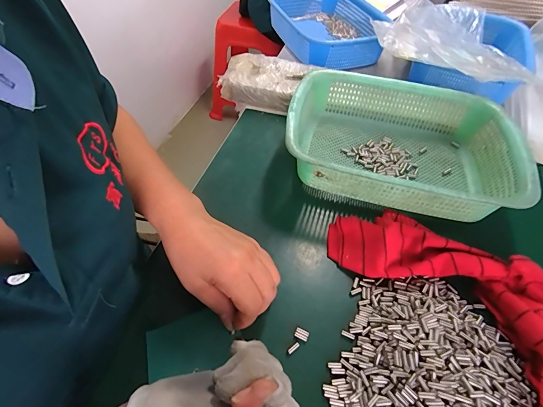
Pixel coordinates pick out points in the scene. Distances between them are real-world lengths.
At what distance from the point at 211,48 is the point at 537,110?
63.34 inches

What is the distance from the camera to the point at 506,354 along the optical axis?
0.32 meters

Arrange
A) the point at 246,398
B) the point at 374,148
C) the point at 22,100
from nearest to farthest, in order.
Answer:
the point at 22,100, the point at 246,398, the point at 374,148

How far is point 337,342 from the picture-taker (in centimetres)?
33.0

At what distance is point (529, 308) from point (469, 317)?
0.05 m

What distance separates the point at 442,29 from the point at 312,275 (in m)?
0.58

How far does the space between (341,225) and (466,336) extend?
0.17 m

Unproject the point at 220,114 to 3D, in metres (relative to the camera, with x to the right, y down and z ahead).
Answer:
(-0.277, -0.476, 1.700)

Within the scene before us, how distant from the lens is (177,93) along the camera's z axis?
5.830 feet

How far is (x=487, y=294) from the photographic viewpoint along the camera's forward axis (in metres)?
0.36

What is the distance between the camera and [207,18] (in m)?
1.75

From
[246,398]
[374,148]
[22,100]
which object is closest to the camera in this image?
[22,100]

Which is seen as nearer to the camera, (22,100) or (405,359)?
(22,100)

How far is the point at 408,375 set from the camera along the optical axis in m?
0.30

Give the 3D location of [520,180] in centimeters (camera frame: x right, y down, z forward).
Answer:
(29.2, -2.7, 39.0)

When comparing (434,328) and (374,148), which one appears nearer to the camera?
(434,328)

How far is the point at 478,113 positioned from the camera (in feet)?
1.59

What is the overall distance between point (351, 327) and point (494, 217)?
270mm

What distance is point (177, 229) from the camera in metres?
0.31

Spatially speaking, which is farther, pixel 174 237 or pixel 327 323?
pixel 327 323

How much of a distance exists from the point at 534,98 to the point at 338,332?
23.61 inches

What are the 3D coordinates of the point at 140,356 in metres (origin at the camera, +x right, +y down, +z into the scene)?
(-0.126, 0.146, 0.306)

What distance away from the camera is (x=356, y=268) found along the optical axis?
374 millimetres
